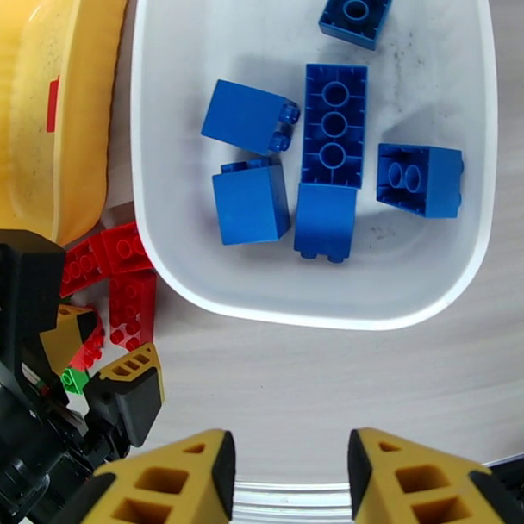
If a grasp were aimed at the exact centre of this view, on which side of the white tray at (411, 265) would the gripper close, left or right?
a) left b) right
a
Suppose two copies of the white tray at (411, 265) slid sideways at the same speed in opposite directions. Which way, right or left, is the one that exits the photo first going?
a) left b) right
b
